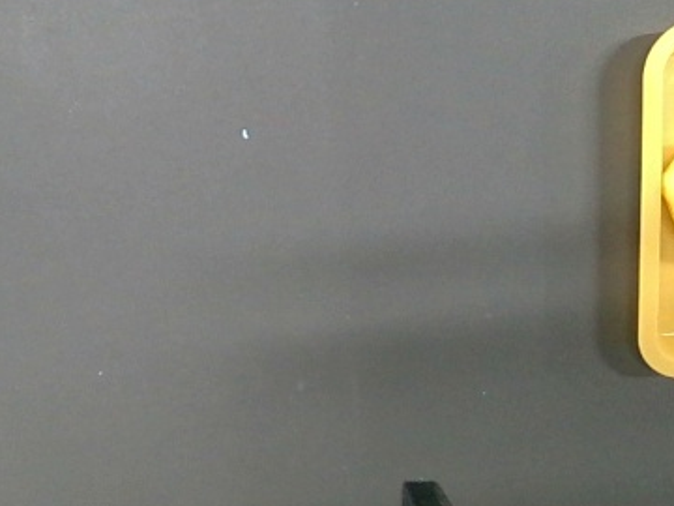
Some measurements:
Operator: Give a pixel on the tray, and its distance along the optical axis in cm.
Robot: (661, 201), 58.1 centimeters
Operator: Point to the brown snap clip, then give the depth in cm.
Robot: There isn't a brown snap clip in this view.
